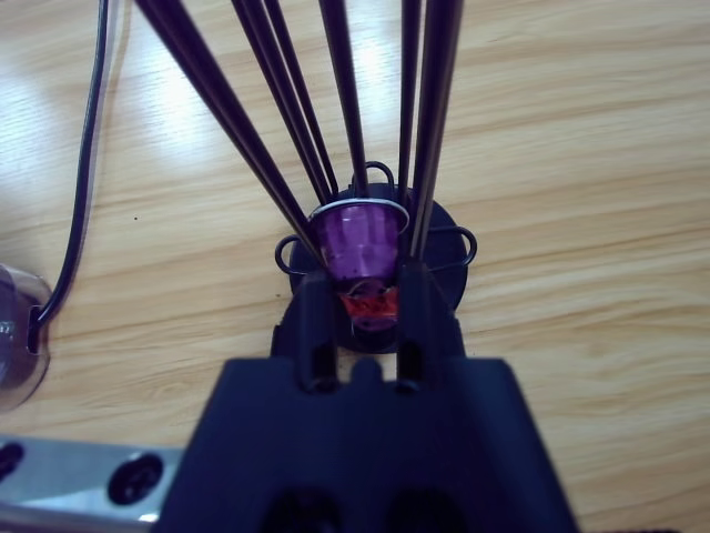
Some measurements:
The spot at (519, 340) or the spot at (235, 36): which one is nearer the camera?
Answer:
the spot at (519, 340)
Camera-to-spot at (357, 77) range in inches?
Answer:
9.9 in
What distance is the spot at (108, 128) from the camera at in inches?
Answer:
9.9 in
